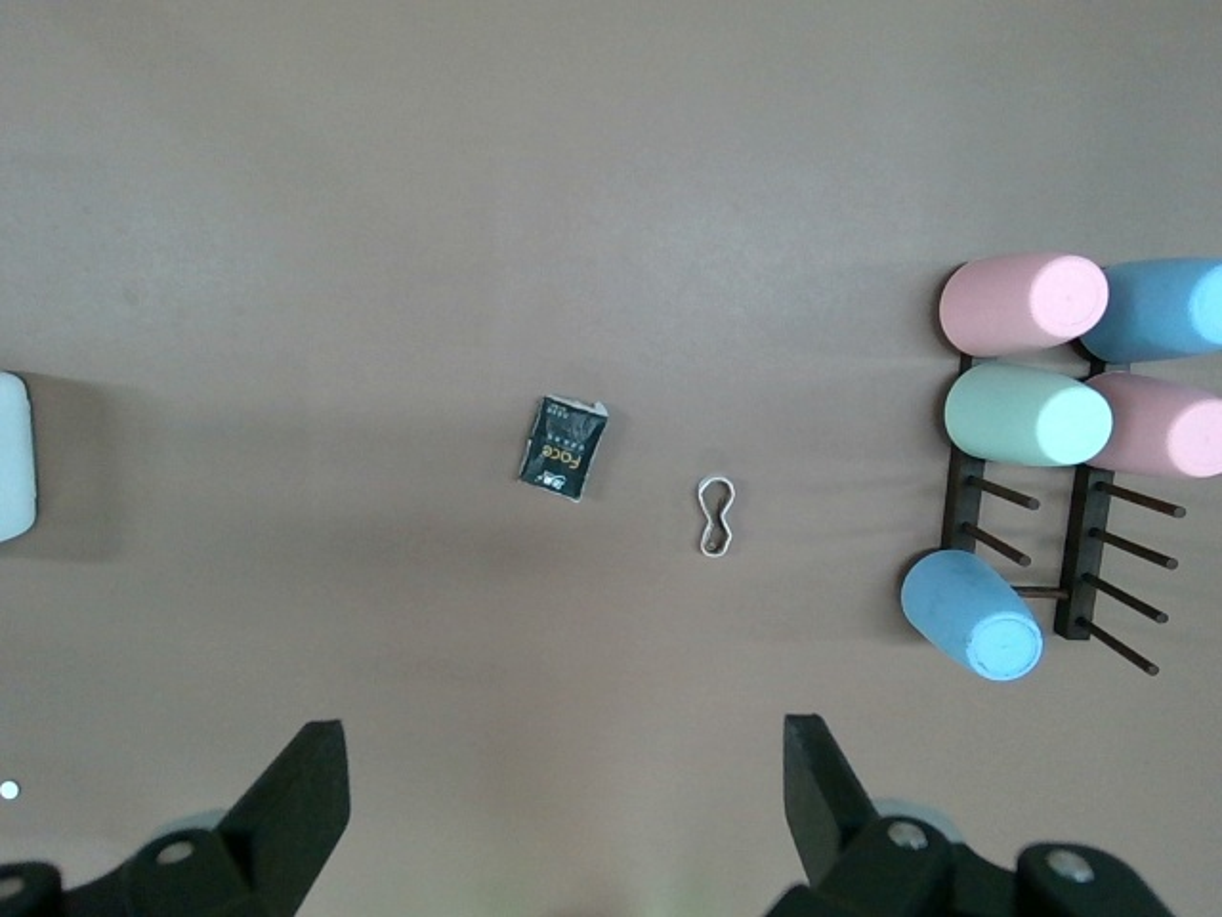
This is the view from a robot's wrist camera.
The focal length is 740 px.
Could you tell me the width of the teal cylinder at (1020, 415), in inches? Just the number.
2.6
Is the breadth of the black snack packet smaller than 1 in? Reply YES or NO.
NO
Which is at less depth: the black snack packet or the teal cylinder at (1020, 415)?
teal cylinder
Out of the teal cylinder at (1020, 415) and the black snack packet, which has the greater longest dimension?
teal cylinder
